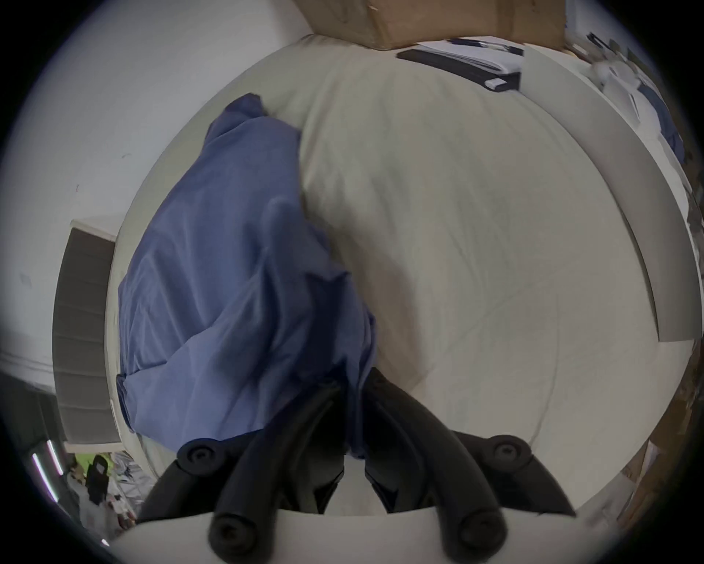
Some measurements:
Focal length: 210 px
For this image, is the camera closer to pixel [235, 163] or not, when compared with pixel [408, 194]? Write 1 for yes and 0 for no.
0
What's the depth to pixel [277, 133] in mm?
159 millimetres
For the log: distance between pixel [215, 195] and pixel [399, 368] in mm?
216 millimetres
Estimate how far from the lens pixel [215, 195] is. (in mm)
166 millimetres
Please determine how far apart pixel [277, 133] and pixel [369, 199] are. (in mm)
126 millimetres
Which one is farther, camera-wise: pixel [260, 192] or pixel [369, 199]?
Pixel [260, 192]
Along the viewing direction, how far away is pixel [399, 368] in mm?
104 millimetres
